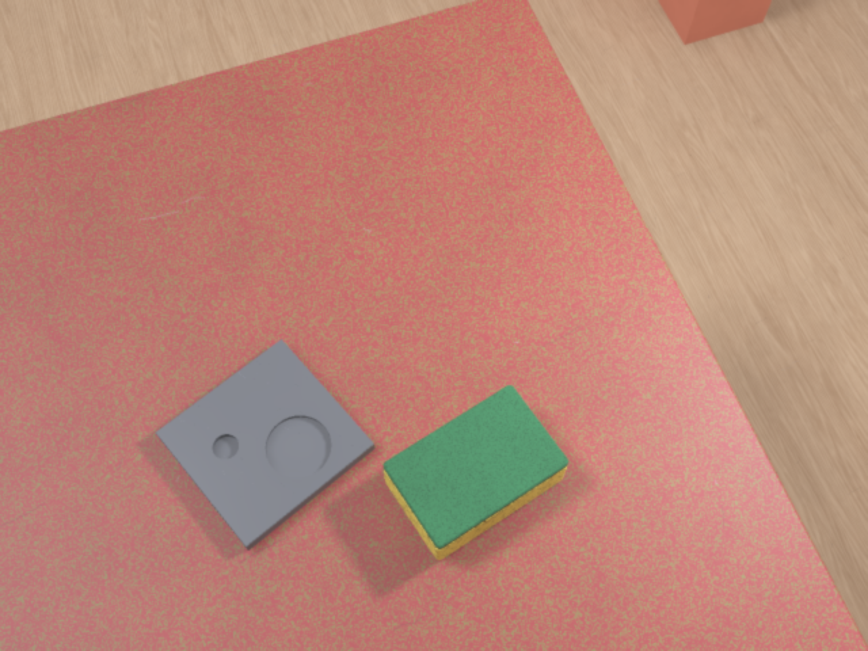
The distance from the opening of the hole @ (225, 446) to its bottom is 5 millimeters.
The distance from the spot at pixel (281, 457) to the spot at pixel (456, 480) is 126 millimeters.
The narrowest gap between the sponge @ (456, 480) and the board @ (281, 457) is 22 millimeters.
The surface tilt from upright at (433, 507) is 90 degrees.
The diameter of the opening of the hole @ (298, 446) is 45 millimeters.
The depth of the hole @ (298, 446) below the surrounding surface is 3 millimeters.
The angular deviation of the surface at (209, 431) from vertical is 89 degrees.
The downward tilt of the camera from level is 64 degrees.
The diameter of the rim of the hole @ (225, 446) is 18 millimeters.
